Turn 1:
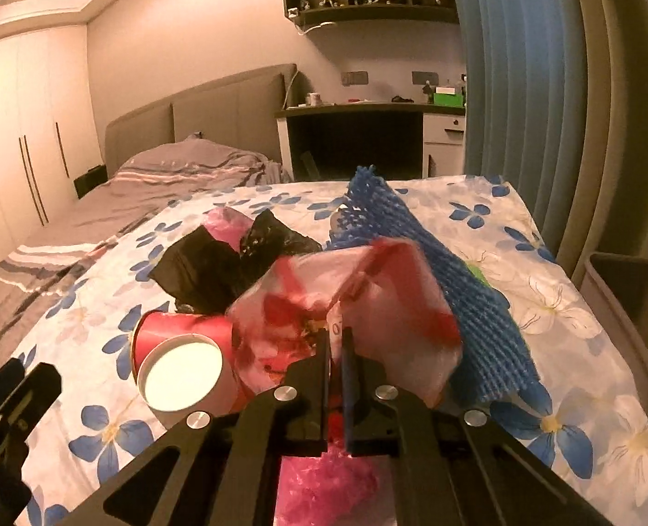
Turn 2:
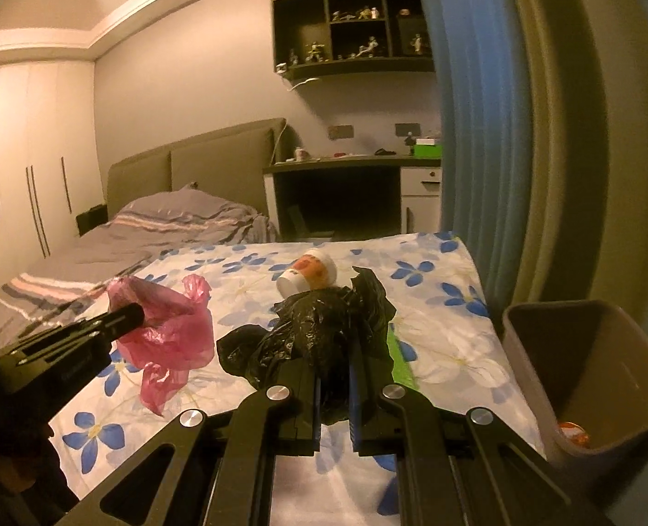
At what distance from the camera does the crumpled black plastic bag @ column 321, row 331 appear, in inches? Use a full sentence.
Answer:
From the viewpoint of this photo, the crumpled black plastic bag @ column 321, row 331 is 4.4 inches away.
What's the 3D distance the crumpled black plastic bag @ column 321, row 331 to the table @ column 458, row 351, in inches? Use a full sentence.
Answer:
The real-world distance between the crumpled black plastic bag @ column 321, row 331 and the table @ column 458, row 351 is approximately 10.3 inches.
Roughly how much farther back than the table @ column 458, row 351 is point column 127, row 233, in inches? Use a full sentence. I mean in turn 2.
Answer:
The depth gap between the table @ column 458, row 351 and the farther point column 127, row 233 is 48.1 inches.
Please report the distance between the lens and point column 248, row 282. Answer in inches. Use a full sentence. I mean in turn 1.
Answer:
The depth of point column 248, row 282 is 9.2 inches.
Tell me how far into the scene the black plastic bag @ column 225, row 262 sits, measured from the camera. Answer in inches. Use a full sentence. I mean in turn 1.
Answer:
The camera is separated from the black plastic bag @ column 225, row 262 by 8.9 inches.
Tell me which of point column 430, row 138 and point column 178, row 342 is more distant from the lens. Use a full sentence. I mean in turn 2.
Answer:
Checking point column 430, row 138 against point column 178, row 342, the farther from the camera turns out to be point column 430, row 138.
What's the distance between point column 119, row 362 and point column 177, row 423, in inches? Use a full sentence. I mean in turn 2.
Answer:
The Euclidean distance from point column 119, row 362 to point column 177, row 423 measures 14.8 inches.
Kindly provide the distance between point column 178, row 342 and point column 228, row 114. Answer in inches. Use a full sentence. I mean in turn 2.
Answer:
Taking depth into account, point column 178, row 342 and point column 228, row 114 are 83.4 inches apart.
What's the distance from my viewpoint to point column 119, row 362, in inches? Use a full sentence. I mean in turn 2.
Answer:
The picture puts point column 119, row 362 at a depth of 12.5 inches.
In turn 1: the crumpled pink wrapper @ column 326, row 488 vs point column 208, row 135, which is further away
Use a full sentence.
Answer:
Of the pair the crumpled pink wrapper @ column 326, row 488 and point column 208, row 135, the one farther out is point column 208, row 135.
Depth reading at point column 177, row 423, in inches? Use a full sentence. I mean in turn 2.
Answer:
Point column 177, row 423 sits 2.5 inches from the camera.
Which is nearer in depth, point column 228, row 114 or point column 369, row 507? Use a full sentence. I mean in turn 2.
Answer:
For point column 228, row 114 versus point column 369, row 507, closer to the camera is point column 369, row 507.
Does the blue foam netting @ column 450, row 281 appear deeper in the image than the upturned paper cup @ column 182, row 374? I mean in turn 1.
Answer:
Yes
